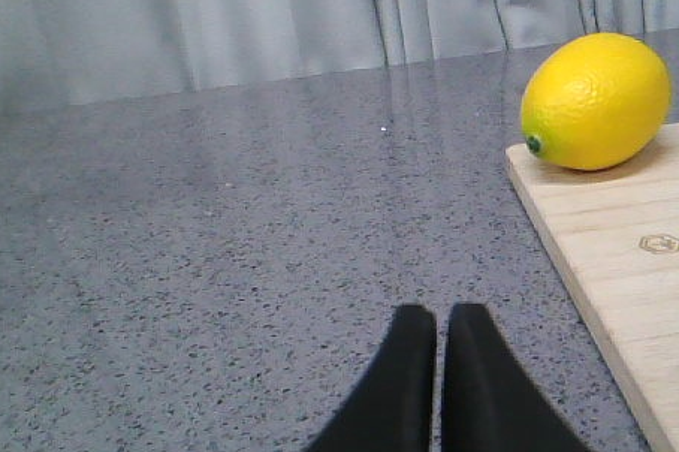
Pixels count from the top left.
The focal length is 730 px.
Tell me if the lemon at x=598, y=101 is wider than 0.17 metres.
no
